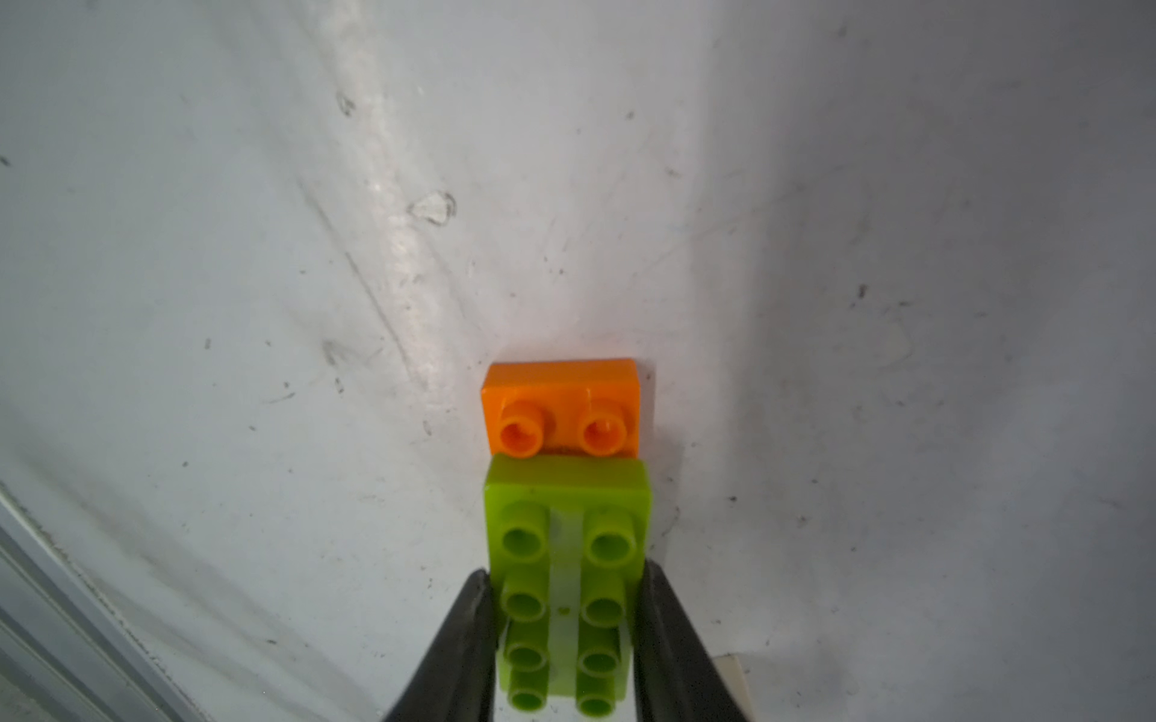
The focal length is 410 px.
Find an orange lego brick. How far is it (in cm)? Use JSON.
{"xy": [560, 407], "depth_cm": 8.1}
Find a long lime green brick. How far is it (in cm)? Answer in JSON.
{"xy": [568, 507], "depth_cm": 7.9}
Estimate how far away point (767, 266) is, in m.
0.075
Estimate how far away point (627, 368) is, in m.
0.081
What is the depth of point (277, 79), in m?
0.065
